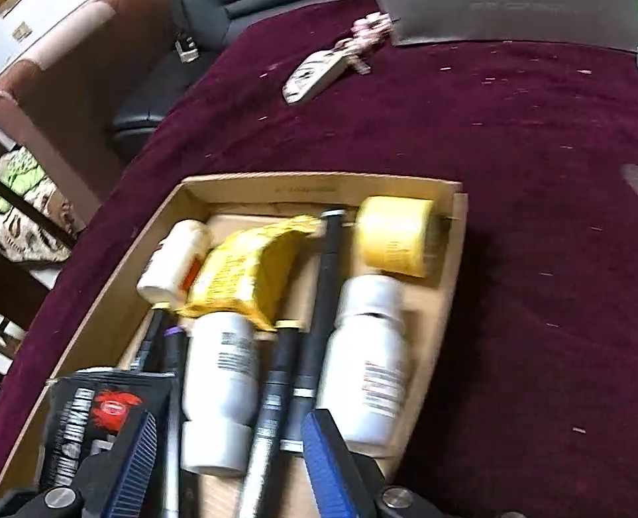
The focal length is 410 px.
Prompt: Which is at less depth: the markers at pixel (267,447) or point (65,193)? Answer in a sentence.
Response: That would be the markers at pixel (267,447).

Prompt: Depth of the sachet at pixel (89,427) from the viewer? Tell me briefly.
Response: 6.4 in from the camera.

Prompt: Let me know the depth of the cloth at pixel (546,314). Tell me briefly.
Response: 7.2 in.

Prompt: Give me the range from the camera to point (67,496). Answer in a sentence.
Response: The depth is 2.4 in.

Prompt: How far away does point (334,435) sit from the point where this was shot? Tell me briefly.
Response: 3.9 in or so.

Prompt: Tell me how far into the scene point (550,309) sits, measured from the camera. Tell me briefly.
Response: Around 7.3 in.

Prompt: Looking at this photo, is point (542,183) farther from the camera than point (497,430)? Return a boolean.
Response: true

Prompt: What depth does the camera see point (539,329) at? Tell me briefly.
Response: Approximately 7.1 in.

